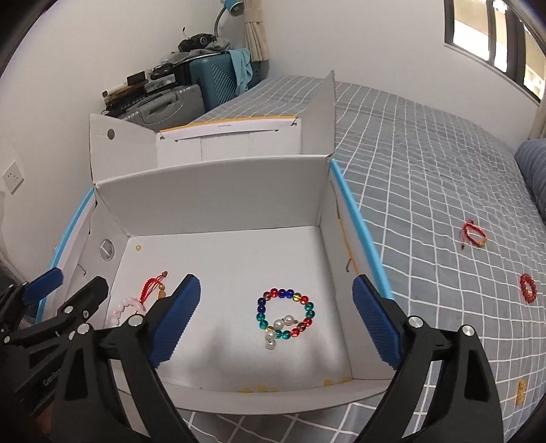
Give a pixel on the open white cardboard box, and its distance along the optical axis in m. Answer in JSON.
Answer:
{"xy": [218, 191], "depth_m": 0.253}

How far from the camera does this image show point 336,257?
0.232 meters

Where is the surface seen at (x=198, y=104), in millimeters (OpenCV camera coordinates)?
(-346, -512, 764)

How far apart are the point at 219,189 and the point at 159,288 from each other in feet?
0.511

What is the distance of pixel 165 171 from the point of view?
0.222m

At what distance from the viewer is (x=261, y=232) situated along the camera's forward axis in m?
0.306

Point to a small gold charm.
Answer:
(473,234)

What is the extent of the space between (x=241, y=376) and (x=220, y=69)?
3.494ft

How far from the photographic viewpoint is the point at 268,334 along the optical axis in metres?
0.208

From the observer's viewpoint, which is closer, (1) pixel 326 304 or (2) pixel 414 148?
(1) pixel 326 304

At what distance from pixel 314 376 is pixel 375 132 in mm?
691

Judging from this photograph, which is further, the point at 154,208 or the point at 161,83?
the point at 161,83

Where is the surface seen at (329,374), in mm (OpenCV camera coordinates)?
(54, 162, 175)

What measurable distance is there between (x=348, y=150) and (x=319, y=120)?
0.250m

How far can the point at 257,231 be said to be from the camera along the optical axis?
0.308 meters

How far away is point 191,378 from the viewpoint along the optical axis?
17.0 cm

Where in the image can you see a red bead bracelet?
[528, 288]

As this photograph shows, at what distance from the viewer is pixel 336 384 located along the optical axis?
0.546ft

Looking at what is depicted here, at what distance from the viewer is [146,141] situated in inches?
14.68

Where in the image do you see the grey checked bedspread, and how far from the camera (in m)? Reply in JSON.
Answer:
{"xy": [427, 191], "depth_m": 0.385}

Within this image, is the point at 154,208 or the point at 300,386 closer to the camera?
the point at 300,386
